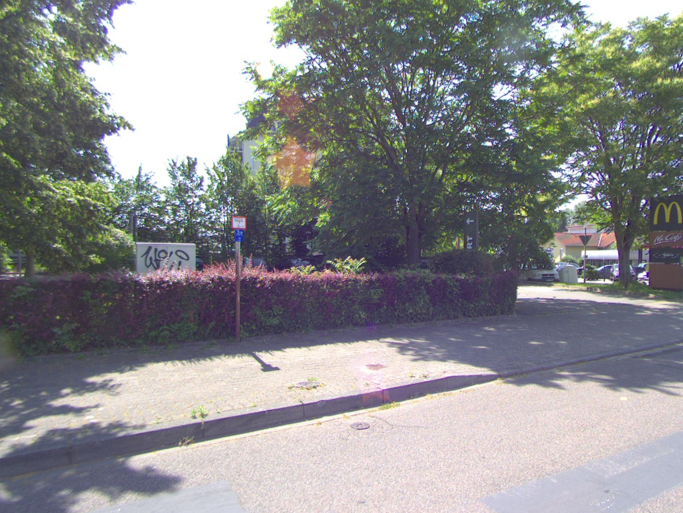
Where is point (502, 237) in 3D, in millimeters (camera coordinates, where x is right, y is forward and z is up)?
(10801, 28517, 1233)

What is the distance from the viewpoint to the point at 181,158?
30030 mm

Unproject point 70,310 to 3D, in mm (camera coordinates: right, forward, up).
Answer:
(-3829, 6079, -732)

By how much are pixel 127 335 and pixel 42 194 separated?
360cm

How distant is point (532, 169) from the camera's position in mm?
12300

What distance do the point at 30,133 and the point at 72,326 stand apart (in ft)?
12.0

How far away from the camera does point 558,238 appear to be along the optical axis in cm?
7125

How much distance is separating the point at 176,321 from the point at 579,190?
2501cm

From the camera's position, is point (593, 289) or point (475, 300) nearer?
point (475, 300)

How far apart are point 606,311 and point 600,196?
1066 centimetres

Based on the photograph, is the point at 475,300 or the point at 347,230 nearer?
the point at 475,300

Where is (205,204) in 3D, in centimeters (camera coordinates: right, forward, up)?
(-931, 2927, 343)

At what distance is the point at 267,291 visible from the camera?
771cm

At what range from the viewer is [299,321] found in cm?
809

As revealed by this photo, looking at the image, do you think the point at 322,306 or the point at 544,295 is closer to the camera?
the point at 322,306

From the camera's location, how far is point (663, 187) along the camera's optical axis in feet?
75.5

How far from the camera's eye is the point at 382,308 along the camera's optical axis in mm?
9118

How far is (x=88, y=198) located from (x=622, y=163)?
932 inches

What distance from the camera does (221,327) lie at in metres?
7.26

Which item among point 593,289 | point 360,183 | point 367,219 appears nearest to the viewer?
point 360,183

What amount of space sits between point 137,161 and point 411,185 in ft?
77.1

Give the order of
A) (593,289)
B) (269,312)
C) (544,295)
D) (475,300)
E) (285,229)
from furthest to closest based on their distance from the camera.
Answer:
1. (285,229)
2. (593,289)
3. (544,295)
4. (475,300)
5. (269,312)

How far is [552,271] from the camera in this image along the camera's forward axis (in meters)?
29.0
